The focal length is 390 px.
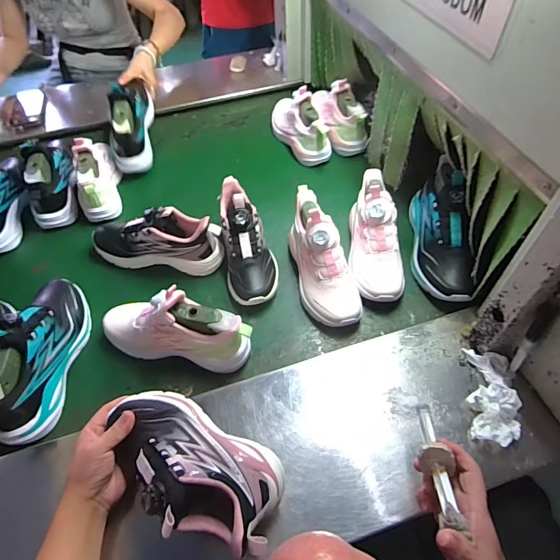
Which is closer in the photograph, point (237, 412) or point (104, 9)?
point (237, 412)

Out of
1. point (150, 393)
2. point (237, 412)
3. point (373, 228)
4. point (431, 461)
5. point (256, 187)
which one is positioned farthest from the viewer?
point (256, 187)

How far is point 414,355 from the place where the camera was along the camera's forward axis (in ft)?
1.930

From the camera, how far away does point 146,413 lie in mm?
473

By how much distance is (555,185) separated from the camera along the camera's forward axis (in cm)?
43.1

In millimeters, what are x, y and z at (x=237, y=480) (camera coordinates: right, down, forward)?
(-45, 211, 413)

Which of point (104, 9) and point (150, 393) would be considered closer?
point (150, 393)

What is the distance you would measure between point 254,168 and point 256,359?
46.1 cm

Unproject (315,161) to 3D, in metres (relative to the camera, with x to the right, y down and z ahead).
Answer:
(0.078, -0.264, 0.875)

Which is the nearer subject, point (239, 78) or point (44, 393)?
point (44, 393)

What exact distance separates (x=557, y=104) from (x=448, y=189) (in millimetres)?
246

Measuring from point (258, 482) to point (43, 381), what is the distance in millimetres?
351

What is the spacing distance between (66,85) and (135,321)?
100.3 cm

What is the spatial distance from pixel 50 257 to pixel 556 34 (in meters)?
0.848

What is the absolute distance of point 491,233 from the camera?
551 millimetres

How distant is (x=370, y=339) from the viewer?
624mm

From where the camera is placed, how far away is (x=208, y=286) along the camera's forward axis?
720 mm

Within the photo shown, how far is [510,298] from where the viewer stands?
0.483 metres

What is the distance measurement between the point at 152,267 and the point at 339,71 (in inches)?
24.03

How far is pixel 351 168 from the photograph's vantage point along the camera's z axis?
0.891 metres

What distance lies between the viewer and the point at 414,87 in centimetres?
62.8

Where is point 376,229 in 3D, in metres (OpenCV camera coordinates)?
(0.163, -0.085, 0.663)

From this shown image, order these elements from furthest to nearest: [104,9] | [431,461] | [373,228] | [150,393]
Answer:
[104,9], [373,228], [150,393], [431,461]
